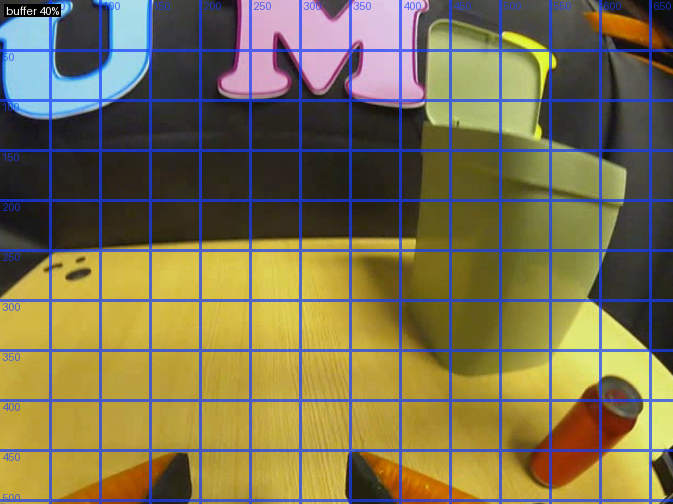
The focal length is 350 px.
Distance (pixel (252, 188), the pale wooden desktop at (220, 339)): 338 millimetres.
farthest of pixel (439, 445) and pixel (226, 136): Pixel (226, 136).
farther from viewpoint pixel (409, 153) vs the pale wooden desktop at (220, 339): Pixel (409, 153).
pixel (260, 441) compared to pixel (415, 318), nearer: Pixel (260, 441).
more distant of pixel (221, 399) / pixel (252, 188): Pixel (252, 188).
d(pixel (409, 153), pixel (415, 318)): 361 millimetres.
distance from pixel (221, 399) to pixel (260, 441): 66 millimetres.
